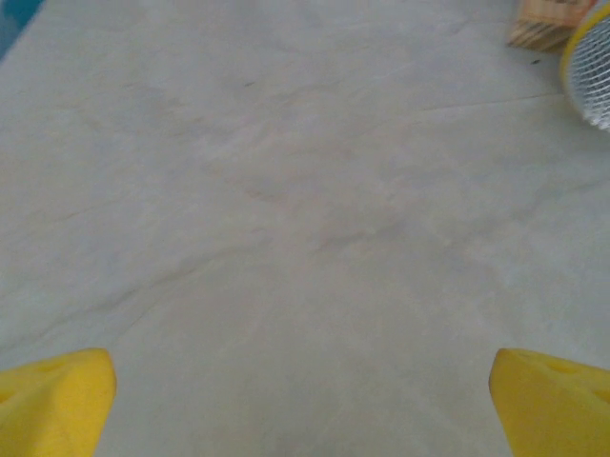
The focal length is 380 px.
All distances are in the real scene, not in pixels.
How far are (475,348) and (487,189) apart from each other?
0.205ft

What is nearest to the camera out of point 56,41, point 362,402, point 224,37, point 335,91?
point 362,402

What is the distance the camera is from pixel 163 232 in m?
0.164

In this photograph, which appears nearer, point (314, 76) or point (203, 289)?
point (203, 289)

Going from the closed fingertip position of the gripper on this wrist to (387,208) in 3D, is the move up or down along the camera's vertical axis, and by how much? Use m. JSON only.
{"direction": "up", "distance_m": 0.044}

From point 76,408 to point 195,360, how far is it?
0.063 m

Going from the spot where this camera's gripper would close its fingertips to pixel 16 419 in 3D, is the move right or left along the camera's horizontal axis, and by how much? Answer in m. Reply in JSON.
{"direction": "left", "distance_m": 0.049}

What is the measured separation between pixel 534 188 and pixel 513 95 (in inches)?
1.84

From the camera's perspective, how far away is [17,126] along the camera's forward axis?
203mm

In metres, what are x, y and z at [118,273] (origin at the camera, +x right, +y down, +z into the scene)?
(-0.077, 0.019, 0.159)

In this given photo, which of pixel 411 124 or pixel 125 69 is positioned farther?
pixel 125 69

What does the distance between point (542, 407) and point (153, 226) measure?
0.494 ft

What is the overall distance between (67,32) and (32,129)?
7.3 centimetres

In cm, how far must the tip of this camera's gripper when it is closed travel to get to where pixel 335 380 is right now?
4.4

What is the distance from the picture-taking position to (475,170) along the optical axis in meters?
0.153

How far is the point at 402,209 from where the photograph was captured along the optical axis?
0.496ft

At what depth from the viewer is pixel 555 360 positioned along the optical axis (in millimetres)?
83

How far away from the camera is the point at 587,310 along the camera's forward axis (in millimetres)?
127

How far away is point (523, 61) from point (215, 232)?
0.524ft

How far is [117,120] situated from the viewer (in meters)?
0.194

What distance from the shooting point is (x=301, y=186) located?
0.533 ft

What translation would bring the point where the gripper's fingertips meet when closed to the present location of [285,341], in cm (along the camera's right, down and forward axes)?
(-0.6, 0.6, 4.6)

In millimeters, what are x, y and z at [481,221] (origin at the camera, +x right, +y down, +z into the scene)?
(71, -3, 145)

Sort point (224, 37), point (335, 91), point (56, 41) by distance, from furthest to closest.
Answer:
point (56, 41) > point (224, 37) > point (335, 91)

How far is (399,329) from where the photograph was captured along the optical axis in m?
0.134

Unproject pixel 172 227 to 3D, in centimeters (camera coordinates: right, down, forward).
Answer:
(-5.6, -0.1, 16.4)
